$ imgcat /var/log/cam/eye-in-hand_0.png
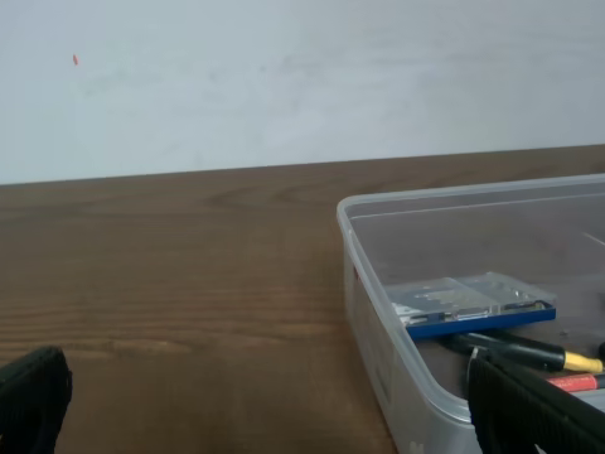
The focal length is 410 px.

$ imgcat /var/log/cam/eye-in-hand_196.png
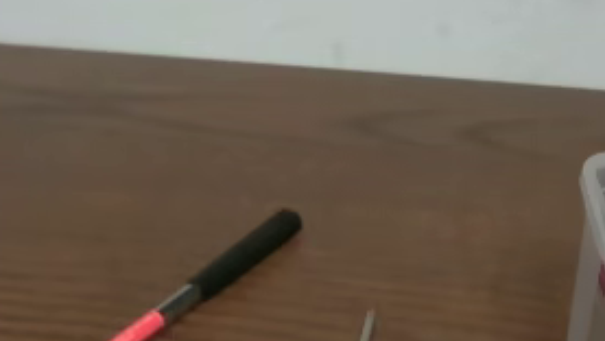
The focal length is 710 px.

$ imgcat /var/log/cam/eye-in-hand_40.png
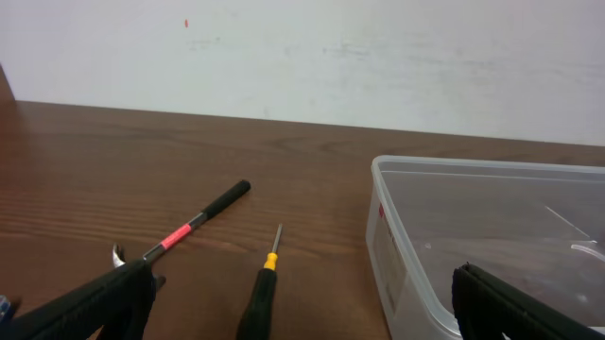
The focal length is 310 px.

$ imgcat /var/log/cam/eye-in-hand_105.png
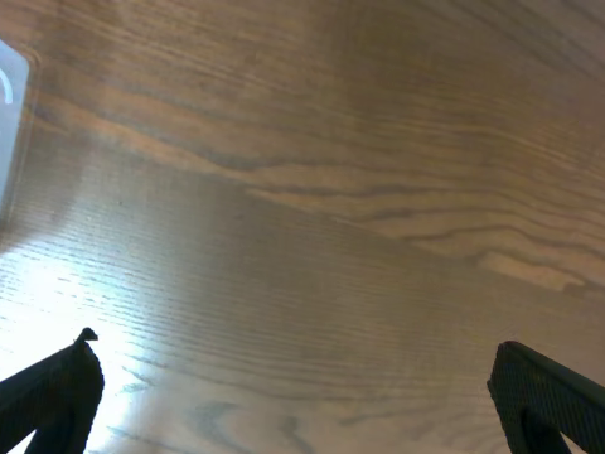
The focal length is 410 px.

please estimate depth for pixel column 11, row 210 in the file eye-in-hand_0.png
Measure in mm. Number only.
503
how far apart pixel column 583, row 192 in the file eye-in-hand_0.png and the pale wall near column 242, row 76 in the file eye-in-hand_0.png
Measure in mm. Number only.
395
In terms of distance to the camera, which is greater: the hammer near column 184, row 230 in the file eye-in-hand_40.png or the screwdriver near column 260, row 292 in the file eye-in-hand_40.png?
hammer
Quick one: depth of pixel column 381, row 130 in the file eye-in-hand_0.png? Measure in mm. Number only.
599
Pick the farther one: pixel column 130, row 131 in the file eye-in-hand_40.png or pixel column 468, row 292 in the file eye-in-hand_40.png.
pixel column 130, row 131 in the file eye-in-hand_40.png
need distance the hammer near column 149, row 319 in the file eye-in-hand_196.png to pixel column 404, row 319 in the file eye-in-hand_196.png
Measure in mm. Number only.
120
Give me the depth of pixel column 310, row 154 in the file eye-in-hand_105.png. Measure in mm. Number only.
339
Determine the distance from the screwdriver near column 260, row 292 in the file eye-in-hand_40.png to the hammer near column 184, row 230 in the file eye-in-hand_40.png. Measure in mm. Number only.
113
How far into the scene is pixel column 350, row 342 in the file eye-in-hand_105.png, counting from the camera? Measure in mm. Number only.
369
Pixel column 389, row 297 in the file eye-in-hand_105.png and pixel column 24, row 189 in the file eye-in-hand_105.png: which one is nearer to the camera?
pixel column 24, row 189 in the file eye-in-hand_105.png
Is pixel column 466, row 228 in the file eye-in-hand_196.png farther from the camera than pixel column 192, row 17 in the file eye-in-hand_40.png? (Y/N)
N
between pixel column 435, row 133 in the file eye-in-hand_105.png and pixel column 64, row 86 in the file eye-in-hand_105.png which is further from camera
pixel column 435, row 133 in the file eye-in-hand_105.png
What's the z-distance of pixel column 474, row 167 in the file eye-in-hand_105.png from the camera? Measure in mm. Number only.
369
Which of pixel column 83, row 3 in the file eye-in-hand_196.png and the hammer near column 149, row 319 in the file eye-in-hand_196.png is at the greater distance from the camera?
pixel column 83, row 3 in the file eye-in-hand_196.png
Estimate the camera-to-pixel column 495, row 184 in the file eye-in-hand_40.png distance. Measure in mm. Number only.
325
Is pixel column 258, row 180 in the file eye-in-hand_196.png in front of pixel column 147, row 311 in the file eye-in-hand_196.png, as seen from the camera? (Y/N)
N
